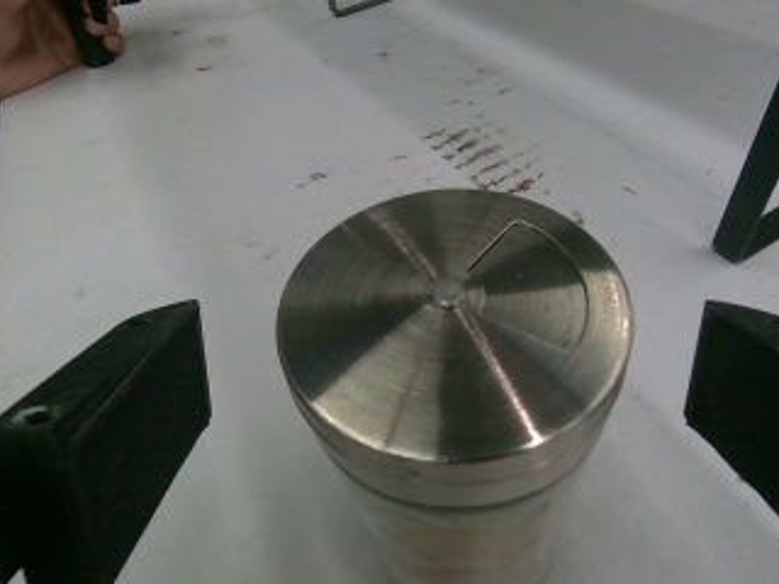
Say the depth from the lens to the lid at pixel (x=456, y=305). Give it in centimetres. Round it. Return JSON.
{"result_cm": 7}
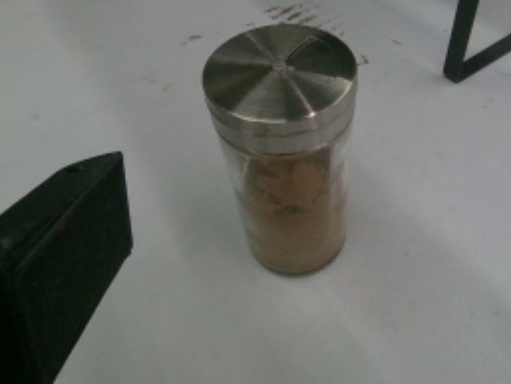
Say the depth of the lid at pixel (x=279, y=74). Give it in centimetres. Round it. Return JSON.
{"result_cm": 13}
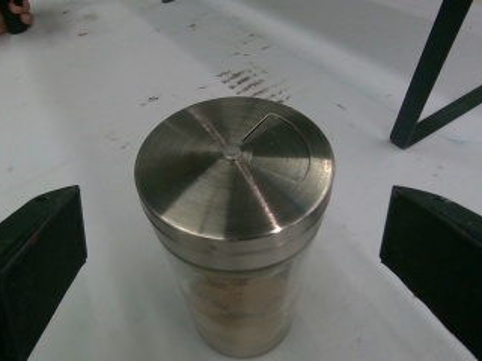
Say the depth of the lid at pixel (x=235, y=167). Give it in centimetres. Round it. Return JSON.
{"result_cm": 8}
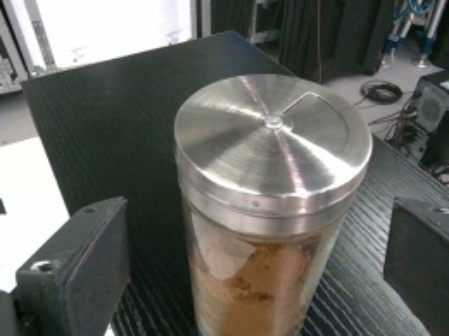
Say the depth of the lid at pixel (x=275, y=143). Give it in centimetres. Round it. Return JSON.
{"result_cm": 9}
